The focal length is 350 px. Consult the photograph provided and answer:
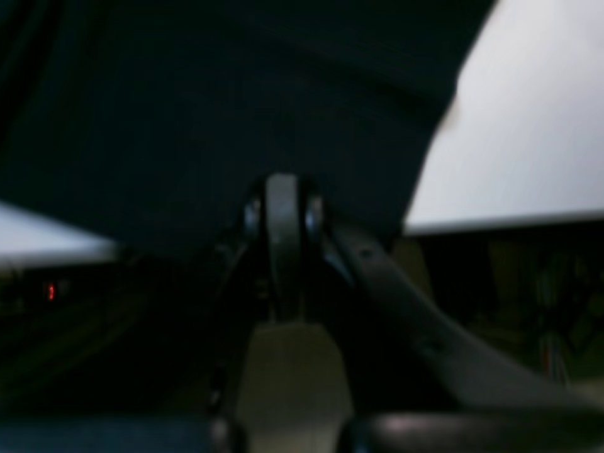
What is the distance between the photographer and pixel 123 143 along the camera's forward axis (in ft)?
0.478

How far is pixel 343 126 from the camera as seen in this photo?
16.5 centimetres

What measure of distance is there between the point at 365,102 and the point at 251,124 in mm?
56

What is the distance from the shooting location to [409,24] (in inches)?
6.85

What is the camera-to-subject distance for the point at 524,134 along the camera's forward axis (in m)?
0.184

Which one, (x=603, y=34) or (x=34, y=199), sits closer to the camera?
(x=34, y=199)

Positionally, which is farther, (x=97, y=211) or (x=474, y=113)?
(x=474, y=113)

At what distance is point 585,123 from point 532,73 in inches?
1.65

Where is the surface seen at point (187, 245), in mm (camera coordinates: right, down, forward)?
(-50, 8, 148)

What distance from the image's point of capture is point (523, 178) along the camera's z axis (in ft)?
0.600

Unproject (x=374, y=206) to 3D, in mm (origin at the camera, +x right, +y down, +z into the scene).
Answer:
(35, -10, 166)

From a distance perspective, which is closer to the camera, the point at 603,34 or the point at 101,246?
the point at 101,246

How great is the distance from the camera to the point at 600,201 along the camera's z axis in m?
0.192

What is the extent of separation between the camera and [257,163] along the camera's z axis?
0.157 m

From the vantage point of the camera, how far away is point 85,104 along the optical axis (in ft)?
0.472

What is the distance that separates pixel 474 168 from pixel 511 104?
42mm

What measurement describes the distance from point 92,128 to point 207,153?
0.159 ft

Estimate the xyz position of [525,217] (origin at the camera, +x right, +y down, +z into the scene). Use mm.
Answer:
(117, -5, 183)

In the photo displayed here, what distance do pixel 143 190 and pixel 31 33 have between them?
0.259ft

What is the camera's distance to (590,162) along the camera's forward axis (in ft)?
0.629

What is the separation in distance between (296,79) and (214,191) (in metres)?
0.065
